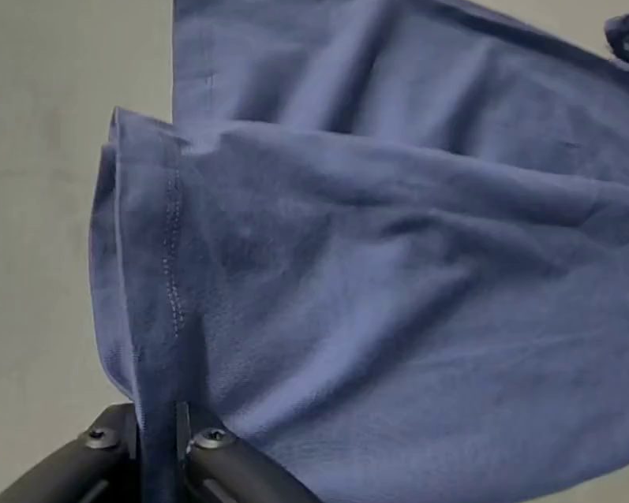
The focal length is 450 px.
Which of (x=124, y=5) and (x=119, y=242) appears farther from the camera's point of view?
(x=124, y=5)

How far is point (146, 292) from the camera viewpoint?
0.437 ft

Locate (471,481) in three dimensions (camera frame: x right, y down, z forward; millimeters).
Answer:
(60, 78, 143)

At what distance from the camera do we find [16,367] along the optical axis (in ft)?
0.389

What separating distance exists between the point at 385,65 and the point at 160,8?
5.37 inches

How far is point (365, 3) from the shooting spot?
26.9cm

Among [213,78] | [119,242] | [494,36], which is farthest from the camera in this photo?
[494,36]

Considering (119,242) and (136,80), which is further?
(136,80)

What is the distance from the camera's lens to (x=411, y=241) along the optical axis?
172 millimetres

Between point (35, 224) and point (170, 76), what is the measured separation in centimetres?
10.2

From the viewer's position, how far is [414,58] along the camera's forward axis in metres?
0.255

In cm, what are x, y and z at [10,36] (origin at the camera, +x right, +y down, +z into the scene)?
(-16.2, -12.3, 18.9)

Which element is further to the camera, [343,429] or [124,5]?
[124,5]

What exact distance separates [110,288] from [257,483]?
0.089 metres

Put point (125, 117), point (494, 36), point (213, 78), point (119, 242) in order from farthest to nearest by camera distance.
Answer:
point (494, 36) → point (213, 78) → point (125, 117) → point (119, 242)

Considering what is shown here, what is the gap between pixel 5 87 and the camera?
170 mm

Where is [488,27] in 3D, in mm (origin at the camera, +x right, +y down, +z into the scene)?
(144, -160, 308)

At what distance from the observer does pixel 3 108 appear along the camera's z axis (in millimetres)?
164

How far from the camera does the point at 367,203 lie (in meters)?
0.173

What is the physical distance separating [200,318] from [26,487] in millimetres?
80

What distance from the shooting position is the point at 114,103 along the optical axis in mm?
183

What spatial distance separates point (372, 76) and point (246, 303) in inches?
5.92

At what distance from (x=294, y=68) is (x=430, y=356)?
15.0 centimetres
